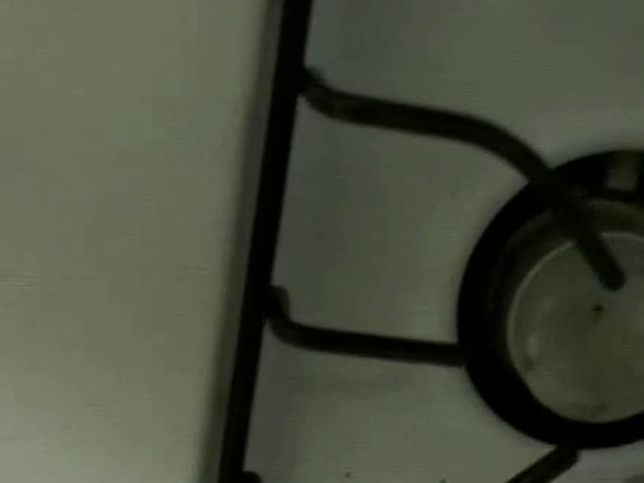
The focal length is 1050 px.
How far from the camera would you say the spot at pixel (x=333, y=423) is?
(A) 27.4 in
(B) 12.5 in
(B)

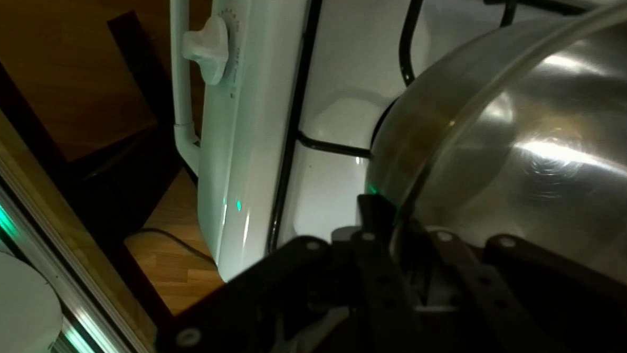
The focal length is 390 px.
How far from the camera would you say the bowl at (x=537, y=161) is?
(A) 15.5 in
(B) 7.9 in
(B)

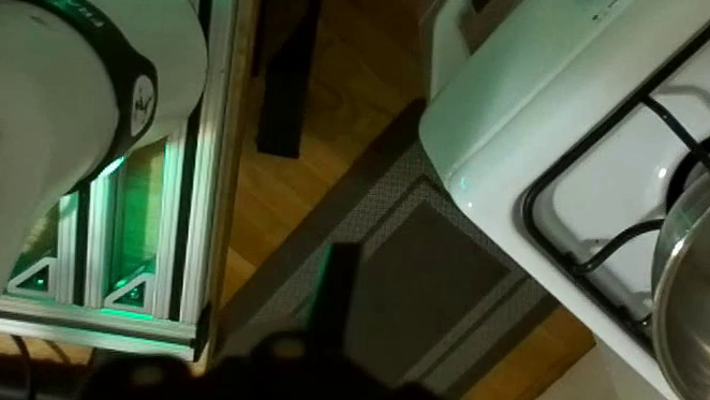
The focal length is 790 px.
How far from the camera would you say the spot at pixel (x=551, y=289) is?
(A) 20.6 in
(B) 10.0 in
(A)

